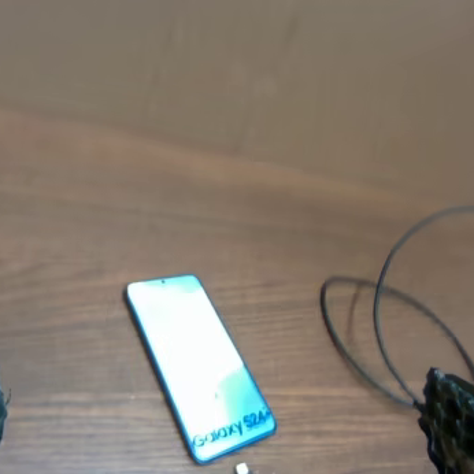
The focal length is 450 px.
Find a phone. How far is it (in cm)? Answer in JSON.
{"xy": [219, 406], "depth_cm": 33.9}
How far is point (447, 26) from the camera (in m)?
0.608
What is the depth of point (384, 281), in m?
0.562
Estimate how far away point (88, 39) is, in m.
0.511
